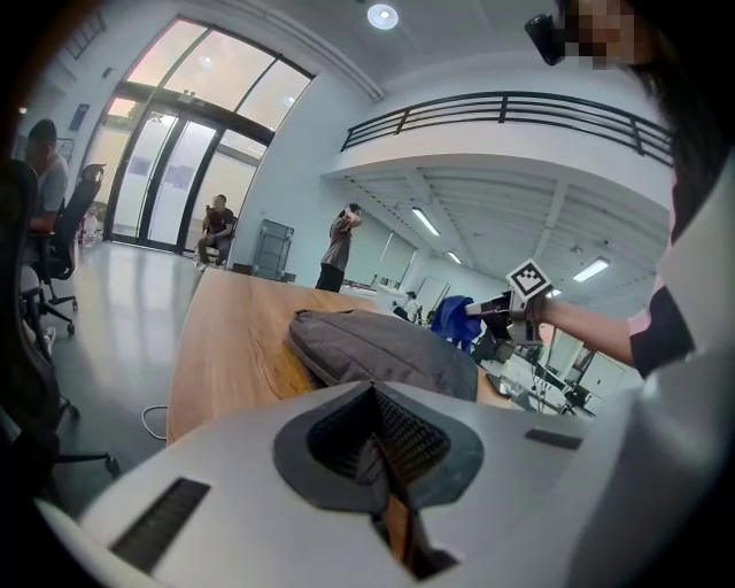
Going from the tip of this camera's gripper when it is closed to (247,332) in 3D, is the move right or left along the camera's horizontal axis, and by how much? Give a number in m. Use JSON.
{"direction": "left", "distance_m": 0.294}

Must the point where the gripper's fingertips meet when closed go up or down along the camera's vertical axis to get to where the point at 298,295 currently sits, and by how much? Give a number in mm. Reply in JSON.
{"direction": "up", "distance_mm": 57}

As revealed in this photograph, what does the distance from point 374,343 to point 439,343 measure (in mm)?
139

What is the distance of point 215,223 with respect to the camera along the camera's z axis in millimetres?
2199

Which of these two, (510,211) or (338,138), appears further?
(338,138)

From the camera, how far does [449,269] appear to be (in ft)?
18.289

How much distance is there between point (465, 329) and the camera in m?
0.366

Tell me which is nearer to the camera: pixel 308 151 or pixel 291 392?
pixel 291 392

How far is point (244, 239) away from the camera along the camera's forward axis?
2.796 meters

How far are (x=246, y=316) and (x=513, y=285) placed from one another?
632 millimetres

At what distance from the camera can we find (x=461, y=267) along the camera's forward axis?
536.5cm

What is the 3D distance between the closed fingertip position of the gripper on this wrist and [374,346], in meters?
0.158

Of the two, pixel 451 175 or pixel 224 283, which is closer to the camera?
pixel 224 283

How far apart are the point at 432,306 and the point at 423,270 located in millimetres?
1589

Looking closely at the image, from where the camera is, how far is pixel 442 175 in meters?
2.117

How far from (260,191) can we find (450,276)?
575.4 centimetres

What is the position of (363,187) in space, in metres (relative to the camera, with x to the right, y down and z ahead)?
(-0.160, -2.639, 3.796)

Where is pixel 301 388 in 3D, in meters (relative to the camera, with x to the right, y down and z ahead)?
(-0.124, 0.167, 0.280)

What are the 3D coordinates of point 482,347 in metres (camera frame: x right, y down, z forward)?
(1.508, 0.682, 2.037)

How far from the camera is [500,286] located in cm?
457.7

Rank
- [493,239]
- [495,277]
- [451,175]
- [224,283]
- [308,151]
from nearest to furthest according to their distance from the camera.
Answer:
[224,283], [451,175], [308,151], [493,239], [495,277]

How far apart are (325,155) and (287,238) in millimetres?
2003

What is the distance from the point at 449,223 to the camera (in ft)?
11.482

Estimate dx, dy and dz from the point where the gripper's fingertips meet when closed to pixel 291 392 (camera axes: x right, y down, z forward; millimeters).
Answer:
(-144, 111, 151)

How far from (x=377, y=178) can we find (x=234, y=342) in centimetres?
377.7

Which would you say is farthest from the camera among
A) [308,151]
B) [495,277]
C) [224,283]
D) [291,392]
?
[495,277]

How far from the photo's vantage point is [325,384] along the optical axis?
0.301 m
